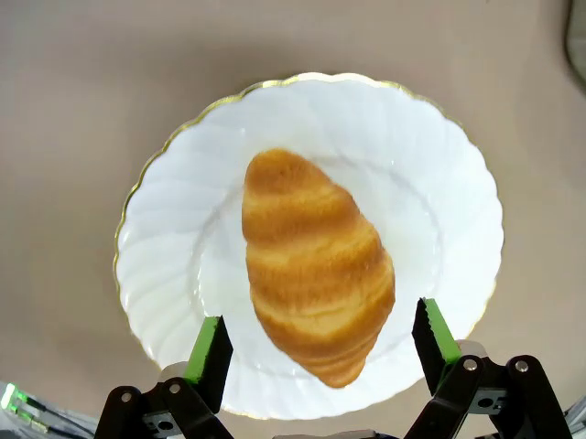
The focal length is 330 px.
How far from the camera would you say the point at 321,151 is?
14.9 centimetres

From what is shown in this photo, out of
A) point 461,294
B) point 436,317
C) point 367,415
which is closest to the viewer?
point 436,317

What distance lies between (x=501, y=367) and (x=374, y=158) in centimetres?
10.6

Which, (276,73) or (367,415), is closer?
(276,73)

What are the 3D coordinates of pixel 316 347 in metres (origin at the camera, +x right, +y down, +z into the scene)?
(0.010, 0.054, 0.140)

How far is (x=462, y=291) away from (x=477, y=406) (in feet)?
0.39

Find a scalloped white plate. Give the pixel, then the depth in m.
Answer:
(440, 183), 0.159 m

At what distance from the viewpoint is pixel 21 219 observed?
5.94 inches

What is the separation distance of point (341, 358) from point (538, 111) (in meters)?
0.19

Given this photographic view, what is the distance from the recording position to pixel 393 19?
13.3 cm

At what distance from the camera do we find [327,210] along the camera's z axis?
13.0 centimetres

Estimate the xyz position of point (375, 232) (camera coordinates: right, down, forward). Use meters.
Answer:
(0.039, 0.004, 0.151)

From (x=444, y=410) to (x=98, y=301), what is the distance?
19.3cm

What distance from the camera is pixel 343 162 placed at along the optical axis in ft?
0.50

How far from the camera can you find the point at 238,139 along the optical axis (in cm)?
13.9

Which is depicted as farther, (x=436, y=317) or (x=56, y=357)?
(x=56, y=357)

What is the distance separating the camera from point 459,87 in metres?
0.15

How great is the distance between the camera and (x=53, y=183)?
0.15 metres
